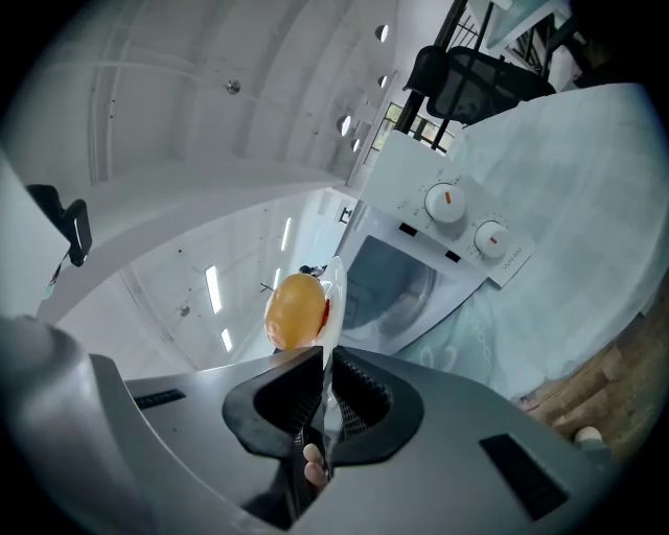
(1) The spot at (375,344) is how far from the camera? Measure in m. Just the number.
Solution: 0.40
(2) what depth is the spot at (293,260) at
Measure in m. Just the number.
Solution: 5.78
(3) Between the spot at (244,350) and the microwave at pixel (451,225), what's closest to the camera?
Solution: microwave at pixel (451,225)
